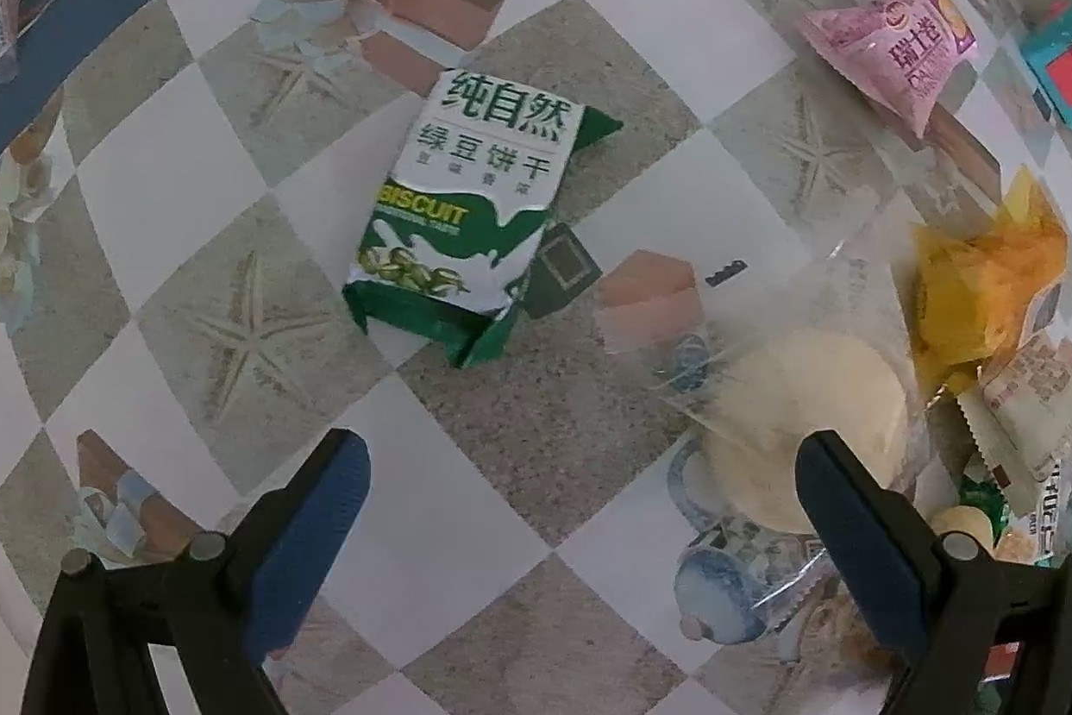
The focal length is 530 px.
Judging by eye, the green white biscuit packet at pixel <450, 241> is 120 millimeters from the camera.
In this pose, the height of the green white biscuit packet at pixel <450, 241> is 27 millimeters.
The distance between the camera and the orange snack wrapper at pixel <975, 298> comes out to 135 millimeters.
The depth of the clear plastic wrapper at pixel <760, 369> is 129 millimeters.
